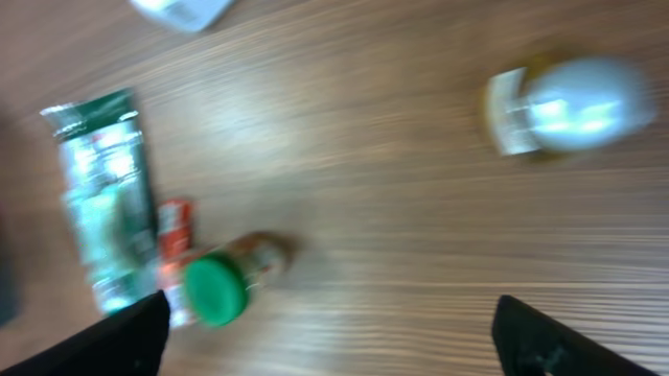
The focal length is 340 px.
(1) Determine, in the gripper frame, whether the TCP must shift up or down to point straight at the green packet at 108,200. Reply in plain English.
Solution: To aim directly at the green packet at 108,200, the end effector must shift, in its own frame, down.
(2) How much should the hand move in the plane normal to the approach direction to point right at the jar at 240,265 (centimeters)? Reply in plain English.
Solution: Aligning the claw with the jar at 240,265 in the gripper frame takes 8.1 centimeters left and 11.8 centimeters down.
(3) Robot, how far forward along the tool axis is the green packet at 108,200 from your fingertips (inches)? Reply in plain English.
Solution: The remaining forward travel before the fingers are even with the green packet at 108,200 is 11.1 inches.
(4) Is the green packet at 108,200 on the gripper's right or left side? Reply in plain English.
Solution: Horizontally, the green packet at 108,200 is offset from the gripper to the left.
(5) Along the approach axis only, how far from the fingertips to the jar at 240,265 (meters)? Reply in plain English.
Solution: The axial distance from the jaws to the jar at 240,265 is 0.173 meters.
